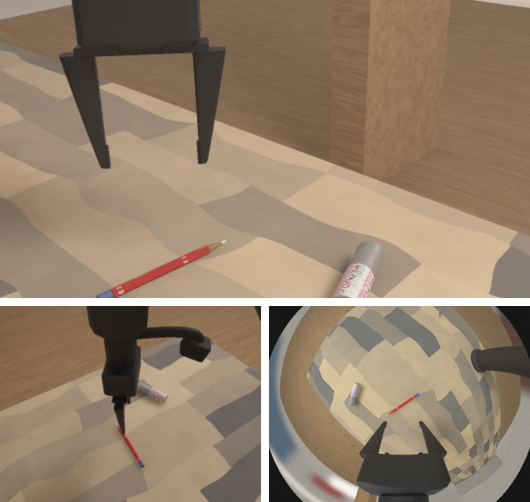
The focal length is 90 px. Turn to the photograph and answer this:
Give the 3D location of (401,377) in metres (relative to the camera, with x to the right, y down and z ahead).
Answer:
(0.006, -0.073, 0.225)

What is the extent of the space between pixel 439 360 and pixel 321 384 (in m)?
0.427

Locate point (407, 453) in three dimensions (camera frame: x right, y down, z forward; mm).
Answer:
(32, 204, 310)

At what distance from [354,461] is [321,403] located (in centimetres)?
154.9

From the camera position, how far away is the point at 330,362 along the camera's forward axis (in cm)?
20.7

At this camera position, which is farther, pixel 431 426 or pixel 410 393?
pixel 431 426

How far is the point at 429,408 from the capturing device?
25.1cm

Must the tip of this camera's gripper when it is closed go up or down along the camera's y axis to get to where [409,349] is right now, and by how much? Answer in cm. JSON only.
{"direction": "up", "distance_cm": 18.6}

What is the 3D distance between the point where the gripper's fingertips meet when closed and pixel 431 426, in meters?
0.152

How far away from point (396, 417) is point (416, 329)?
0.902 feet

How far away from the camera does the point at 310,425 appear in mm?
1344

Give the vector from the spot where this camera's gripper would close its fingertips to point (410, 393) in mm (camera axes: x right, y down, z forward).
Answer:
(24, -65, 74)

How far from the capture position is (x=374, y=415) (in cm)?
26.0

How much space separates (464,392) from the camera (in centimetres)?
23.2

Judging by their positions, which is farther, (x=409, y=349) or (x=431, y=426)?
(x=431, y=426)

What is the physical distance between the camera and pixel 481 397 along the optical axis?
23.4cm

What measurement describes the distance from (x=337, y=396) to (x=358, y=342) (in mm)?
190

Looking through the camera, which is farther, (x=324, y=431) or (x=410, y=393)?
(x=324, y=431)

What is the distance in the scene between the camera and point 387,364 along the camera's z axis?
0.215m

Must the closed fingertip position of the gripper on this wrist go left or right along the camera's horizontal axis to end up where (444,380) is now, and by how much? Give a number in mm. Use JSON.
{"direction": "right", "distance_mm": 126}

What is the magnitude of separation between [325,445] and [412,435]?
258.6 cm

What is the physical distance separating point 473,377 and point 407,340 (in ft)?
0.843

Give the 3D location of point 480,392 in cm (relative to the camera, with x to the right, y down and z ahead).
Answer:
(31.9, -4.5, 22.9)

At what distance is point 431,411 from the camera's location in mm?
253

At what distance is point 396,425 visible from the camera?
26.9 cm
